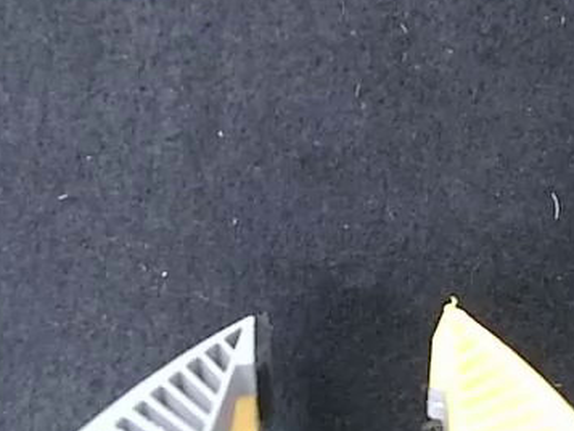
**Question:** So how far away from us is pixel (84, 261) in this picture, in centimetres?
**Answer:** 15.1 cm

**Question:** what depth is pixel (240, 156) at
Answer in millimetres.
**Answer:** 150 mm

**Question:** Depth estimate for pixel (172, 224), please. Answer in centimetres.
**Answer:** 15.0 cm

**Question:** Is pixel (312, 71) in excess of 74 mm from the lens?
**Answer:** Yes

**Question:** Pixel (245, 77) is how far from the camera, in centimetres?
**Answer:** 15.2 cm

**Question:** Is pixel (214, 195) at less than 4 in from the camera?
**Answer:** No

